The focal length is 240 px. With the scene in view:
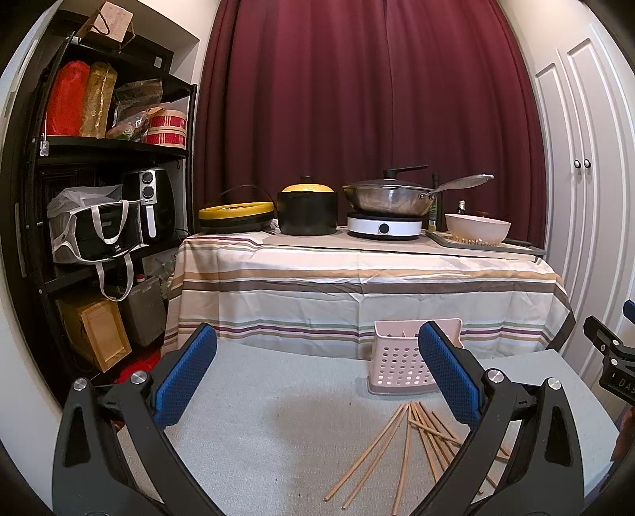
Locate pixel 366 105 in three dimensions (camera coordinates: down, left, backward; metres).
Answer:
(-0.722, -0.232, -0.997)

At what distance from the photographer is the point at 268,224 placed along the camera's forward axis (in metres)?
0.909

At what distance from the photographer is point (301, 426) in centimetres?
36.0

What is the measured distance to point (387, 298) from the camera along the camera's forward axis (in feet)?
1.998

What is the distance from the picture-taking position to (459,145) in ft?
3.061

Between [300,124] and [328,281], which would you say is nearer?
[328,281]

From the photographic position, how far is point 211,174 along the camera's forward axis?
111.1cm

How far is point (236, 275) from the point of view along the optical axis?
69.7cm

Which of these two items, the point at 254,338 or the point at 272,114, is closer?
the point at 254,338

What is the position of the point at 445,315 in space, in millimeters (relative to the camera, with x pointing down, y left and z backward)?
(159, -345, -585)

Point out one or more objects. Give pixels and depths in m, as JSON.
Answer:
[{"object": "black pot", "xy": [308, 210], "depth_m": 0.790}, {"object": "grey table", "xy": [278, 429], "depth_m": 0.349}, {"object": "wok", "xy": [389, 199], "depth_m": 0.672}, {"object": "pink holder", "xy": [401, 365], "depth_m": 0.415}, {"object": "white bowl", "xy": [476, 228], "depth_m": 0.603}, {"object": "striped cloth", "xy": [357, 294], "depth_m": 0.624}]

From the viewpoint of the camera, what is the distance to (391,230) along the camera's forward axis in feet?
2.272

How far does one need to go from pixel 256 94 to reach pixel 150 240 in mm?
894

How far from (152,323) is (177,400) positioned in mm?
909

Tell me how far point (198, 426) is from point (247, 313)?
15.62 inches

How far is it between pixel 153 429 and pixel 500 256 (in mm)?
800

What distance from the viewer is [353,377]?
1.619ft

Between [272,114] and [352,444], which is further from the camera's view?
[272,114]
